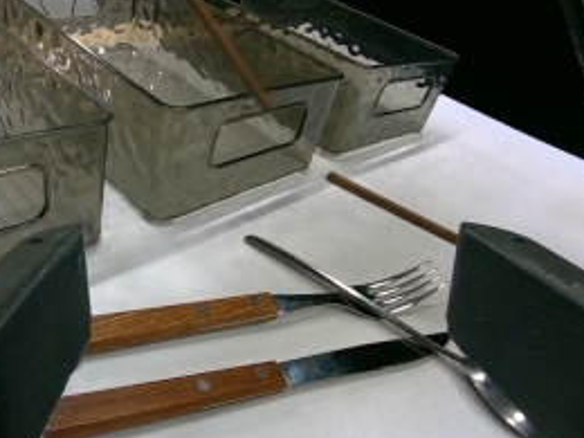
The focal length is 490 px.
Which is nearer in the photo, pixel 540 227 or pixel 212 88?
pixel 540 227

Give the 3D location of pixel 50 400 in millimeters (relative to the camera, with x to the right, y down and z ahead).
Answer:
(-39, 29, 74)

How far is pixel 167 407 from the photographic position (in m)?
0.19

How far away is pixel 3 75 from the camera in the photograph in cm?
27.4

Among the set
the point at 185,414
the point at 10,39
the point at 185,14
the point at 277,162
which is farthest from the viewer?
the point at 185,14

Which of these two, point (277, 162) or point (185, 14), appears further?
point (185, 14)

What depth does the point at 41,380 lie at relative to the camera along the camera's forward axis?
7.1 cm

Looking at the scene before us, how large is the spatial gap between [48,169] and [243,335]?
118mm

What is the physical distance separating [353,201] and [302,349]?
150mm

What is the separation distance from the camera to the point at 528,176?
483 mm

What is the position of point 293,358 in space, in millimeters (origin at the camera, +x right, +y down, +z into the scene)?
(0, 66, 233)

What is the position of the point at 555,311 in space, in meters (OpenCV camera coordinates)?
(0.040, 0.014, 0.079)

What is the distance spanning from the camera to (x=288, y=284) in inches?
10.76

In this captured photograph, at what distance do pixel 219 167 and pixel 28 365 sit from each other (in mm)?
230

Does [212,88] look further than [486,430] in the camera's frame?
Yes

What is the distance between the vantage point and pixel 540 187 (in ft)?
1.54

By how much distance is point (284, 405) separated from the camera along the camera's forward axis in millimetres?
211

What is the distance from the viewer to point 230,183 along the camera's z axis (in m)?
0.31

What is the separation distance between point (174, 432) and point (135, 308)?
0.07 metres

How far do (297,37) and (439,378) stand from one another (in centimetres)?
27.1

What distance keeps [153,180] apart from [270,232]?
0.08 metres

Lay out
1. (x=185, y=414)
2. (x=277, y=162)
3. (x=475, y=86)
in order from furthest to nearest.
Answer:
(x=475, y=86) → (x=277, y=162) → (x=185, y=414)

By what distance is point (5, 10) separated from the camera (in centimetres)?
31.9
